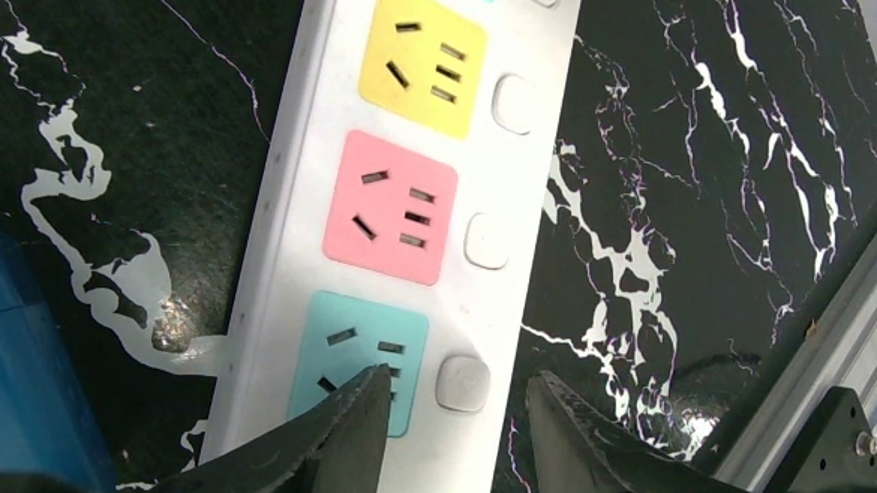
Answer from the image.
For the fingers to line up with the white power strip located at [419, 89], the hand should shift 0.9 centimeters to the left.
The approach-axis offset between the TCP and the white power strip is 6.4 centimeters.
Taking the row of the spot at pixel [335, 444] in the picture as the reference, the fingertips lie above it.
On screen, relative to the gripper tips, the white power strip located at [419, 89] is higher.
